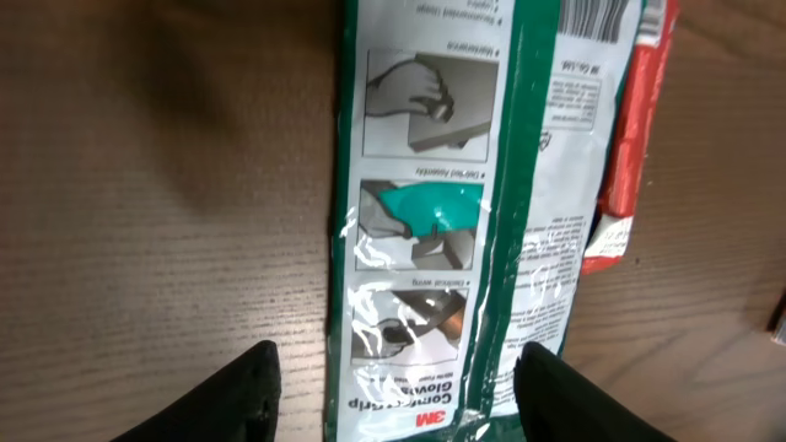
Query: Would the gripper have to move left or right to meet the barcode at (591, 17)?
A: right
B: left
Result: A: right
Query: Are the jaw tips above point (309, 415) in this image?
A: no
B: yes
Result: B: yes
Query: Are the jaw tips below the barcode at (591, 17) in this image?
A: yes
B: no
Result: A: yes
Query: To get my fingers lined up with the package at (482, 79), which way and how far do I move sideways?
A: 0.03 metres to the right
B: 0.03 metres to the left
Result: A: 0.03 metres to the right
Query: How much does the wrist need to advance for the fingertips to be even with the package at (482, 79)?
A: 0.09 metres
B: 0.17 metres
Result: A: 0.09 metres
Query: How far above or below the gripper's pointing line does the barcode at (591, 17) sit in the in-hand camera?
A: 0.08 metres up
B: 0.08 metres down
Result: A: 0.08 metres up
